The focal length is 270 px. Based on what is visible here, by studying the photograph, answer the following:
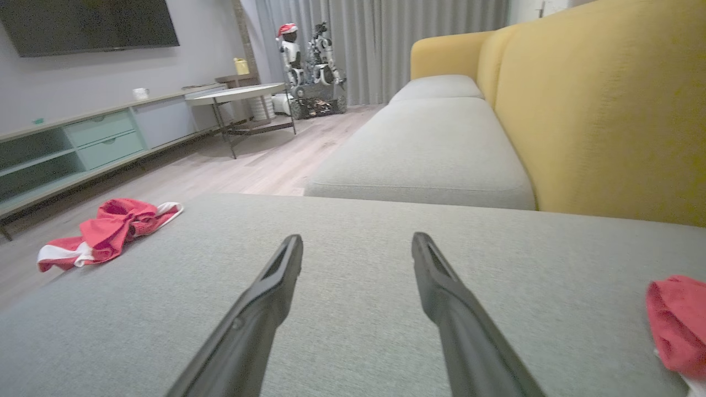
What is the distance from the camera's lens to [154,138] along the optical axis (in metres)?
2.112

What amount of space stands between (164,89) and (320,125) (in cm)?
149.3

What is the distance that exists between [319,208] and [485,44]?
2327 mm

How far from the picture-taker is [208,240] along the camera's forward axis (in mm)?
436

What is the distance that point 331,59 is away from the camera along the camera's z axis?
321.1cm

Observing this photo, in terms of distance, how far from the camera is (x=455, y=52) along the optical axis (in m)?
2.407

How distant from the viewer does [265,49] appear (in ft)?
12.449

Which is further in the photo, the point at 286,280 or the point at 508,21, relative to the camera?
the point at 508,21

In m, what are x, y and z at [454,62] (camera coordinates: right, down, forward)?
(0.927, -1.447, 2.444)

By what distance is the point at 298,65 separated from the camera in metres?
3.486

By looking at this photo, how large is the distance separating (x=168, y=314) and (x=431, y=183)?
0.536 m

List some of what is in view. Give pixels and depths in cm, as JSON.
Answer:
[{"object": "grey cushion", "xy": [386, 275], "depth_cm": 31.5}]

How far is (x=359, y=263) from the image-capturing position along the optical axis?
339 mm

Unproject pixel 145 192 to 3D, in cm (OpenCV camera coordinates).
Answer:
(-136.7, -18.3, 175.5)

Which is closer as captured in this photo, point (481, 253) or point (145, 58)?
point (481, 253)

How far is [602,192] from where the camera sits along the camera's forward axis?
0.462 m

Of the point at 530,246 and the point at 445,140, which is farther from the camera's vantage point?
the point at 445,140

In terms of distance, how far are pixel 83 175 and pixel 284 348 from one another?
7.325ft
